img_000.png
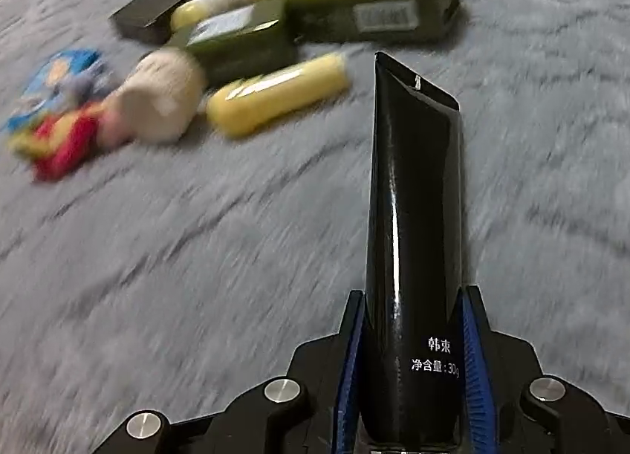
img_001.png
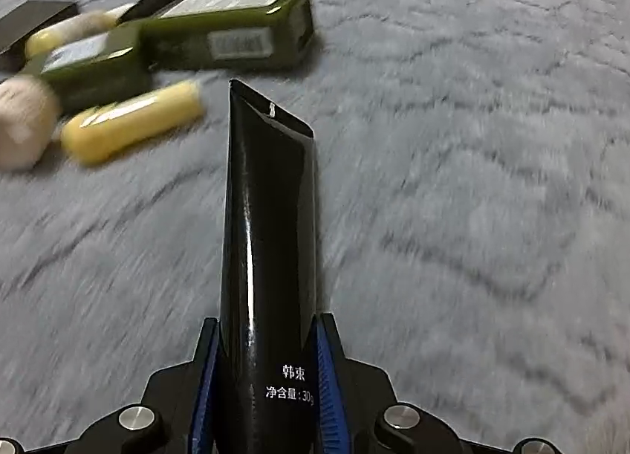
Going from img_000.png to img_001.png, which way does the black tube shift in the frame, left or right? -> Left.
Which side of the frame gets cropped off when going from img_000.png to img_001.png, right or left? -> Left.
